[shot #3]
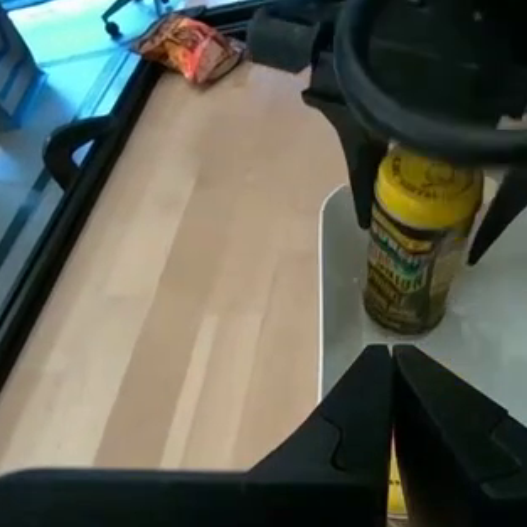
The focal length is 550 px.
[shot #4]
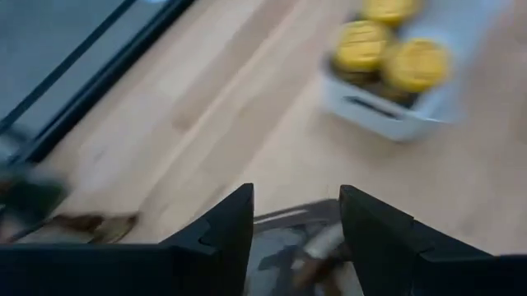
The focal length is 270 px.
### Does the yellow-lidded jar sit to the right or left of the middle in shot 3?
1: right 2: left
1

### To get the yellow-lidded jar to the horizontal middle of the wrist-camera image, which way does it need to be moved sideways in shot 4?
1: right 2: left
2

